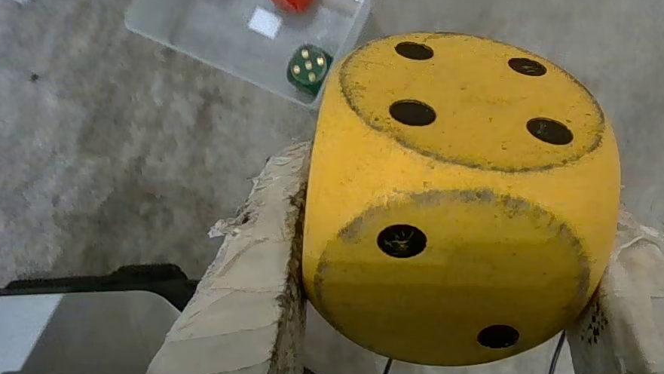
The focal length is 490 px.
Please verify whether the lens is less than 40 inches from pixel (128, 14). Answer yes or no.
yes
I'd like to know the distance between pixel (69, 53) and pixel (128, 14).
It's about 5.3 inches.
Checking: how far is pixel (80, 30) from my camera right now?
28.9 inches.
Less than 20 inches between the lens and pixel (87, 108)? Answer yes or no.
no
